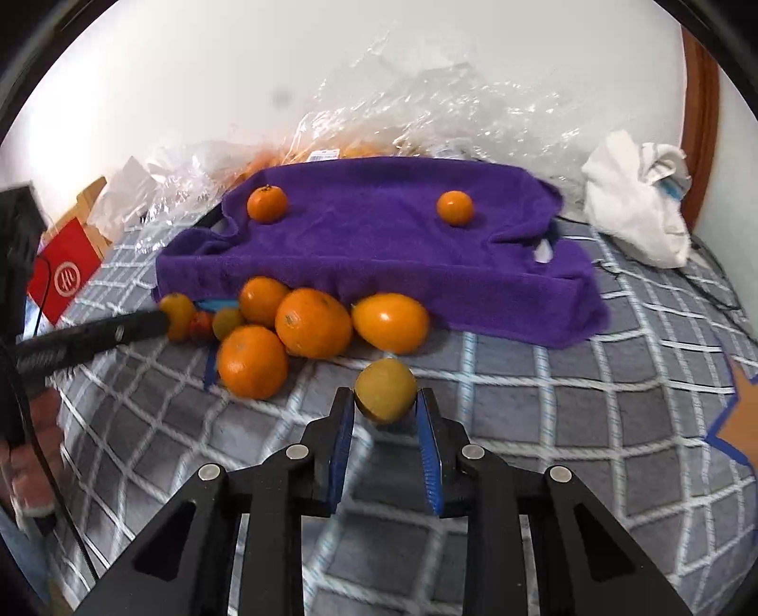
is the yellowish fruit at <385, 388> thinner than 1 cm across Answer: nope
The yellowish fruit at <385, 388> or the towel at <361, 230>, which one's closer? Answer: the yellowish fruit
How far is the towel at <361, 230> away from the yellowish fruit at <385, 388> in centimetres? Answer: Approximately 17.4 cm.
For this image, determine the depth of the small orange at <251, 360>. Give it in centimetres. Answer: The camera is 13.4 cm from the small orange at <251, 360>.
